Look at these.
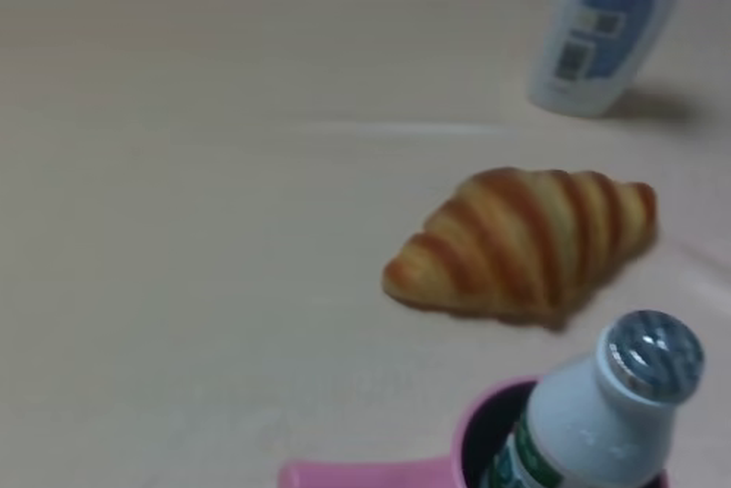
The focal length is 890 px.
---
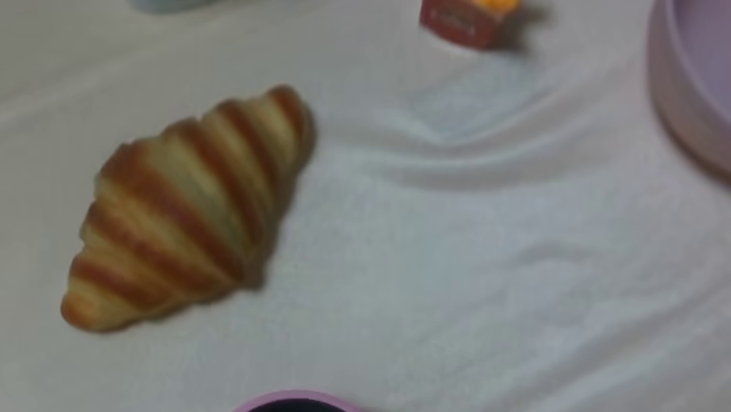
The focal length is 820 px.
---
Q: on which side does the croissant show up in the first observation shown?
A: Right.
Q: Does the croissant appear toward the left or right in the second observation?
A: Left.
